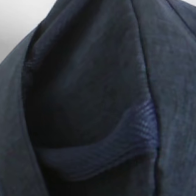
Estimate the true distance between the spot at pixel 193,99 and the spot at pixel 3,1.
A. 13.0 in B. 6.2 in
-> A.
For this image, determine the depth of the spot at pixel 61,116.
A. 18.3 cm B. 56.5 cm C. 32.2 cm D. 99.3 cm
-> A.
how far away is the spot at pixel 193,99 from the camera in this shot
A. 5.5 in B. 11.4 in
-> A.
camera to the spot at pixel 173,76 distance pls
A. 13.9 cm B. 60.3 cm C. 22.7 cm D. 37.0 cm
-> A.
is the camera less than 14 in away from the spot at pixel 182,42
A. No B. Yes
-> B.
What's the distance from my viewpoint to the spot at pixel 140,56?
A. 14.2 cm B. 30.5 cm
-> A.
